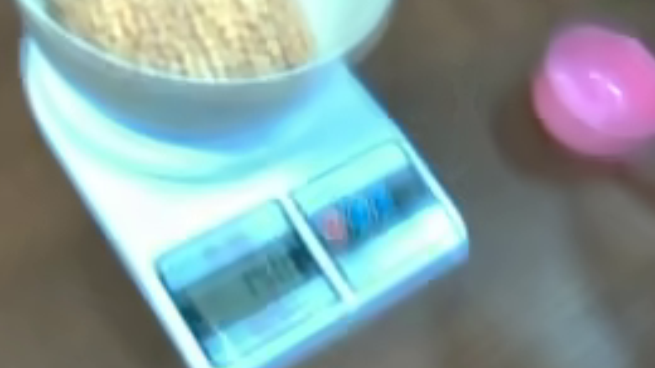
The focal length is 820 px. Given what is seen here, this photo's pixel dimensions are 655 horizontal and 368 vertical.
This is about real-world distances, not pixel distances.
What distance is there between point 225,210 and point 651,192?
0.797ft

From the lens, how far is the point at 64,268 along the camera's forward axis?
0.349 meters

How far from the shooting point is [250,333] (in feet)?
1.106

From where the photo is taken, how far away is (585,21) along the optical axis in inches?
20.53

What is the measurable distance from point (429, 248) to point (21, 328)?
185 mm

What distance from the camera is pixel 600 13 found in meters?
0.529

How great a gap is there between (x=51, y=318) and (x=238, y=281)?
0.080 m

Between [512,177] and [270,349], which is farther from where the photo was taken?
[512,177]

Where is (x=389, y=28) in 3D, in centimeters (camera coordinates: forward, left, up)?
(47.5, -3.4, 8.8)

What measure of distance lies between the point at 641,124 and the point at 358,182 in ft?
0.562

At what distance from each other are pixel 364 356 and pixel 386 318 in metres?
0.022

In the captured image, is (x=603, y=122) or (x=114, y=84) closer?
(x=114, y=84)

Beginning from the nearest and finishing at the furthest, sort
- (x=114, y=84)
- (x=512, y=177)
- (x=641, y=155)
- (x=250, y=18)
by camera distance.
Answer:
(x=114, y=84), (x=250, y=18), (x=512, y=177), (x=641, y=155)

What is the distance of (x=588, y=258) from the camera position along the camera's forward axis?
42.4 centimetres

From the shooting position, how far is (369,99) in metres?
0.413

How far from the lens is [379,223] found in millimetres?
382

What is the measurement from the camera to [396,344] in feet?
1.215

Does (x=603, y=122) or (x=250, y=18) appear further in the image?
(x=603, y=122)

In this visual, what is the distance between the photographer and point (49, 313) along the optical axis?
1.104 feet

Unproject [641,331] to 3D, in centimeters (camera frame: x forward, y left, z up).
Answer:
(40.8, -15.2, -7.2)

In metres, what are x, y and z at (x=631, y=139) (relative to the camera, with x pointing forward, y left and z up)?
(0.439, -0.158, 0.023)

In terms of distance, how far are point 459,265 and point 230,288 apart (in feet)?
0.394

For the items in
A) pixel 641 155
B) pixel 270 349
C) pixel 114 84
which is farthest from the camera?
pixel 641 155
